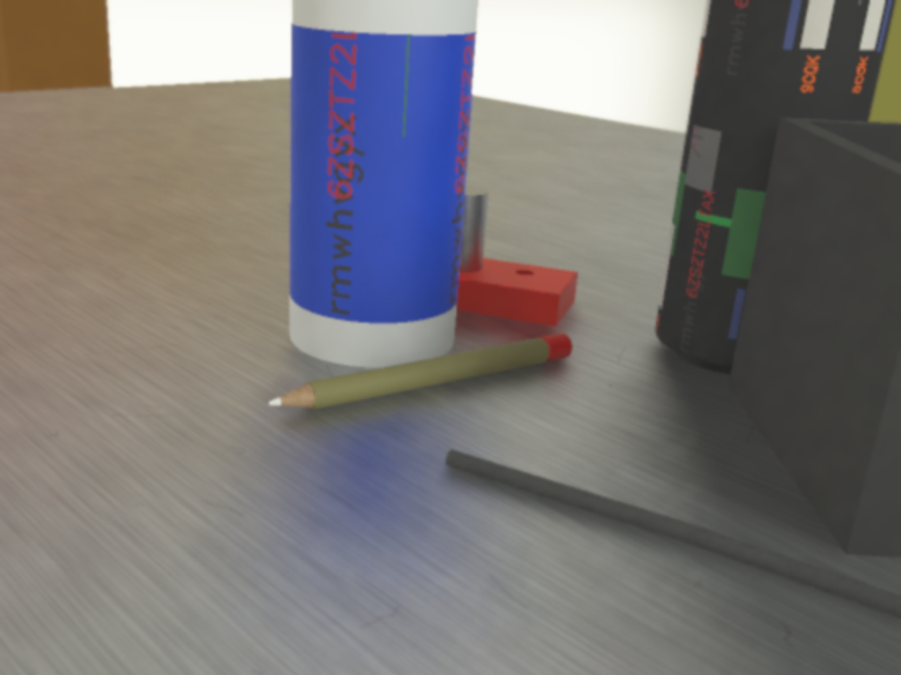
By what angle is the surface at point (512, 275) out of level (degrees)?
2

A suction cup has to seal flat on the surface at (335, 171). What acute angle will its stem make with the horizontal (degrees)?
0

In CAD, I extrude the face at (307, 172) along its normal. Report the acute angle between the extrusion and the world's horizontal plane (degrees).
0

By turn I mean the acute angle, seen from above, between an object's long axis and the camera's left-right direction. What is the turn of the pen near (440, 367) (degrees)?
34

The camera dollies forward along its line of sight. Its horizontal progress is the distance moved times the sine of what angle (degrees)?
70

